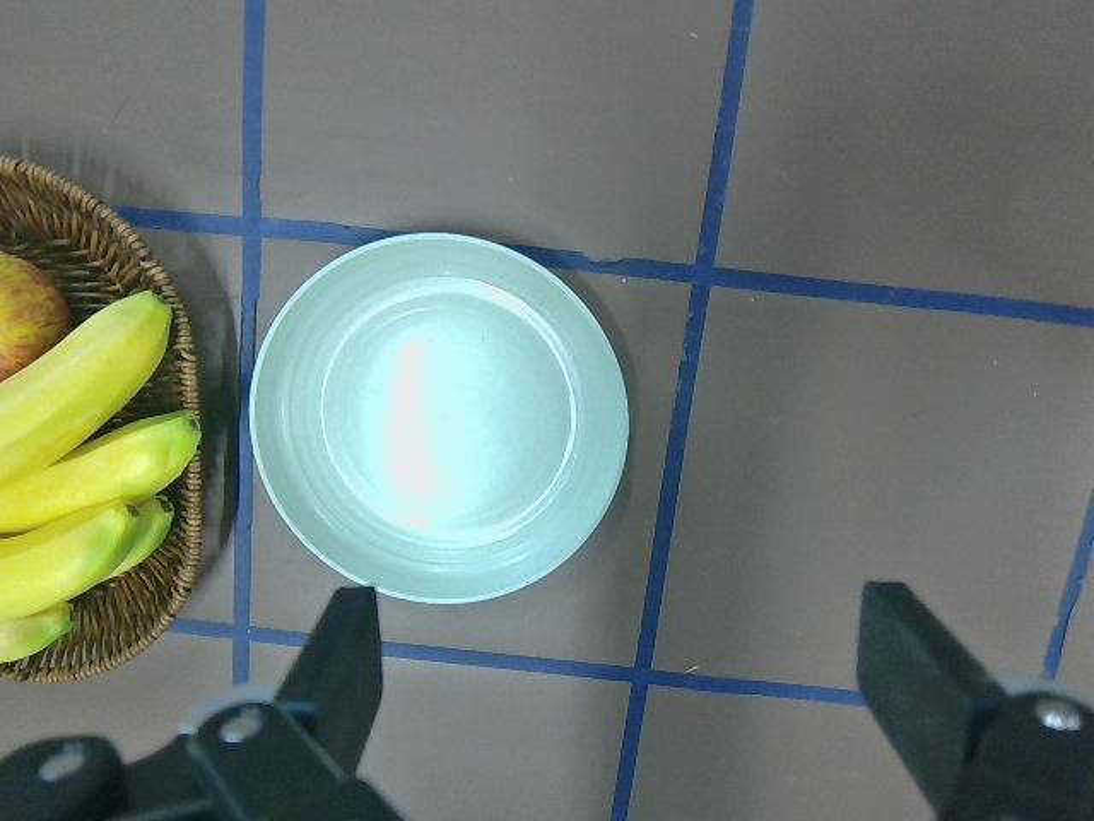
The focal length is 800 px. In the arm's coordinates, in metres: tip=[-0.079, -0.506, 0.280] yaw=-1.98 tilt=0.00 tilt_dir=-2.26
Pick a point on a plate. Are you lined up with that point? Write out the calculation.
Plate: pixel (438, 394)
Where the gripper would land: (592, 377)
Offset right in the picture: about -0.082 m
Offset up in the picture: about -0.009 m
Picture right, in the arm's axes = (cos(yaw), sin(yaw)) = (cos(-1.98), sin(-1.98)) = (-0.398, -0.917)
Picture up, in the arm's axes = (-sin(yaw), cos(yaw)) = (0.917, -0.398)
Move = offset right * picture right + offset up * picture up = -0.082 * (-0.398, -0.917) + (-0.009) * (0.917, -0.398) = (0.024, 0.079) m
Goal = tip + move = (-0.079, -0.506) + (0.024, 0.079) = (-0.055, -0.427) m
Distance to move = sqrt(0.024^2 + 0.079^2) = 0.083 m
Lined up (within 0.02 m)? 0.083 >= 0.02, so no
